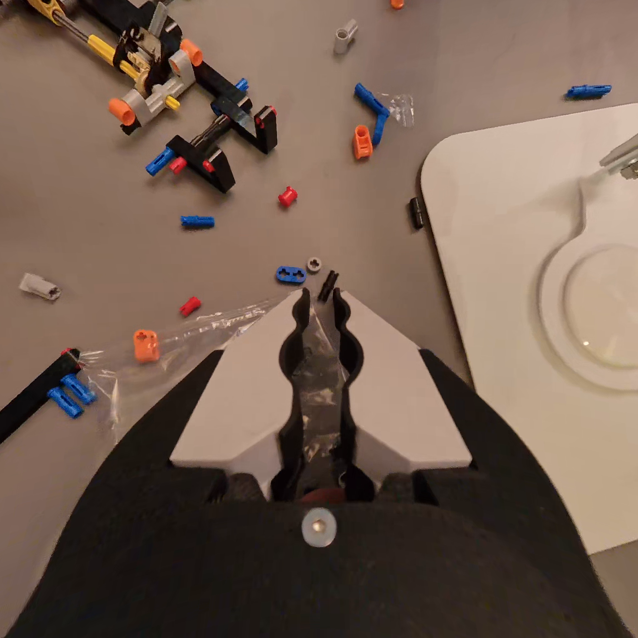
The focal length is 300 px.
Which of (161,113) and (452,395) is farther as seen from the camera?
(161,113)

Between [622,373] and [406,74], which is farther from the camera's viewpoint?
[406,74]

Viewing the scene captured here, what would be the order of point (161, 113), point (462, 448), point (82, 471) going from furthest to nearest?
1. point (161, 113)
2. point (82, 471)
3. point (462, 448)

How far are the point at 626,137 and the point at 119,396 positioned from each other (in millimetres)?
312

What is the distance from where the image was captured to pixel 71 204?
0.15 meters

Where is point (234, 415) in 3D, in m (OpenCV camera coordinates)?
(-0.020, 0.024, 0.073)

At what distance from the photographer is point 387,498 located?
0.184 feet

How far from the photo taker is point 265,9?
0.17 metres

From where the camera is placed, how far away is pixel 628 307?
15.4 cm

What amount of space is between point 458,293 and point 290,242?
0.09 metres

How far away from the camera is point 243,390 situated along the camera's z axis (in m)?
0.08

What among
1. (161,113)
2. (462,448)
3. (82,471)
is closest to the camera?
(462,448)

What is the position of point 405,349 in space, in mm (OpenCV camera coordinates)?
(27, 10, 94)

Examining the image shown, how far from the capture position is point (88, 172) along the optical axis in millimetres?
158

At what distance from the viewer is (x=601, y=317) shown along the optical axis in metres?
0.15

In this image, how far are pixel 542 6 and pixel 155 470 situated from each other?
30.8cm

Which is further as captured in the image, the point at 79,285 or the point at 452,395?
the point at 79,285

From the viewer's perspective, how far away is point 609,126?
0.17m

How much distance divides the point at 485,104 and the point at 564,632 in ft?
0.74

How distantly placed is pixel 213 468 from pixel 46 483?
13.7cm

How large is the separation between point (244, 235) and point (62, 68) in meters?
0.13

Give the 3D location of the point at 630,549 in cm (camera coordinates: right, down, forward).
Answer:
(15.9, 11.8, 15.0)

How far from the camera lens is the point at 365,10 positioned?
0.584 ft
